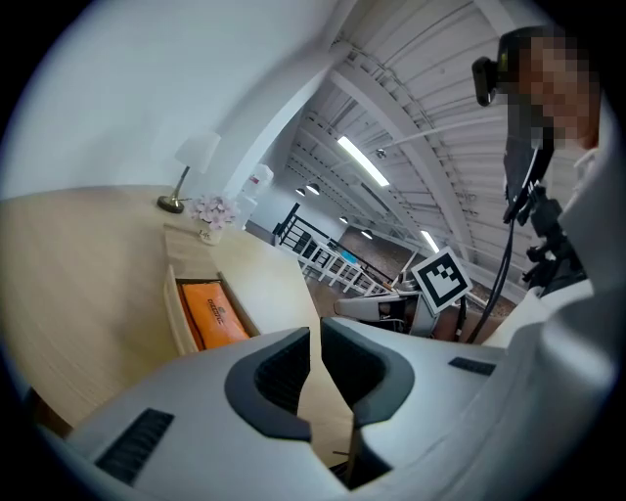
1. Hey, which is nearer the camera, pixel (274, 318) or pixel (409, 282)? Reply in plain English.
In this photo, of pixel (274, 318) and pixel (409, 282), the one closer to the camera is pixel (409, 282).
2. Depth estimate for pixel (390, 137), please. I need it in inches. Reply in plain English.
Measured from the camera, pixel (390, 137) is 75 inches away.
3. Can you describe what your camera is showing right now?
My gripper is over a light wooden table that has an open drawer or box with an orange pack in it, a lamp and some pink flowers, with a large white-ceilinged room beyond.
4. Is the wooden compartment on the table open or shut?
It is open.
5. farther from camera: the orange pack at (213, 314) or pixel (239, 236)? Reply in plain English.
Between the orange pack at (213, 314) and pixel (239, 236), the one lying at greater depth is pixel (239, 236).
6. What's the as-the-crow-flies distance from pixel (216, 296) to the orange pack at (213, 314) in inches? Reply in plain English.
The vector from pixel (216, 296) to the orange pack at (213, 314) has a length of 2 inches.
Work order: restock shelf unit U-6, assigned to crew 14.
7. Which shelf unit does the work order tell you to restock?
Unit U-6
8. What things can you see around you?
Lamp, pink flowers, orange pack, wooden table, black-and-white marker, ceiling lights, railing
